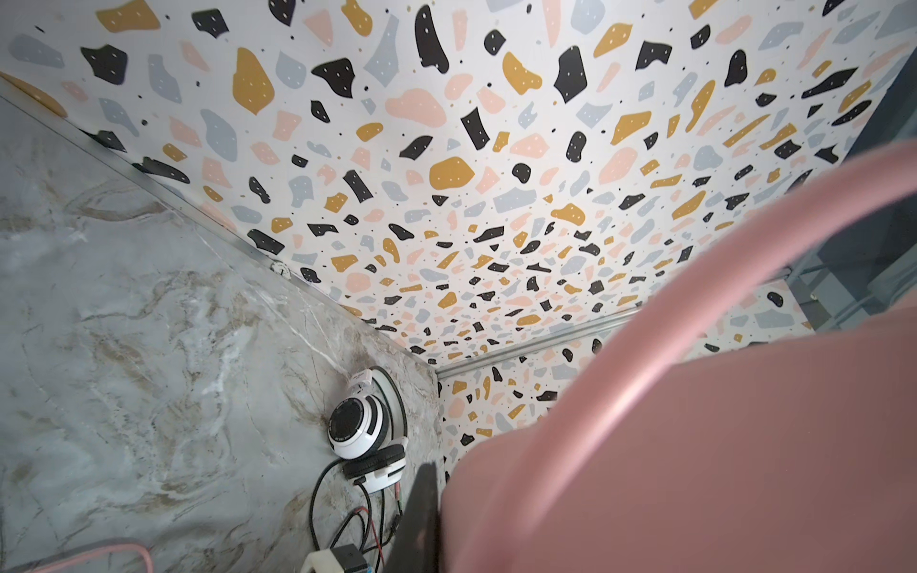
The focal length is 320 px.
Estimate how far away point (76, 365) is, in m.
0.293
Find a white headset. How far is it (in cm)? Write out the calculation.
Location: (361, 422)
Opposite edges: (350, 380), (391, 484)
Apparent size = sqrt((391 - 350)^2 + (484 - 380)^2) = 112 px
Real size: about 18.6 cm
Distance = focal length * real size / apparent size = 320 * 18.6 / 112 = 53.1 cm
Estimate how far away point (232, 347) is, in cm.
43.3
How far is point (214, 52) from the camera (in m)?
0.324
